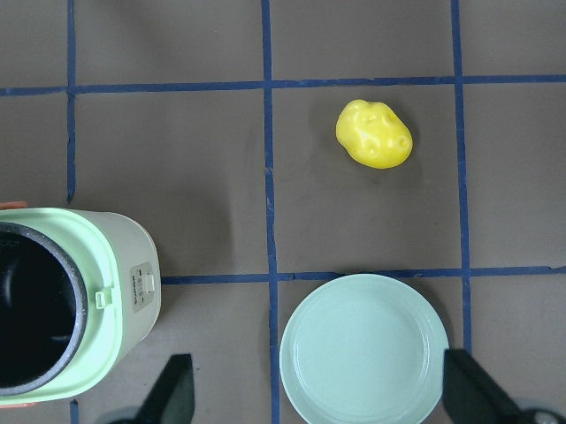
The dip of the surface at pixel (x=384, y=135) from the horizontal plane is 8 degrees.
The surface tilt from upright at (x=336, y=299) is 75 degrees.
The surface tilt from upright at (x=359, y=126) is 68 degrees.
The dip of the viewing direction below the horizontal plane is 89 degrees.
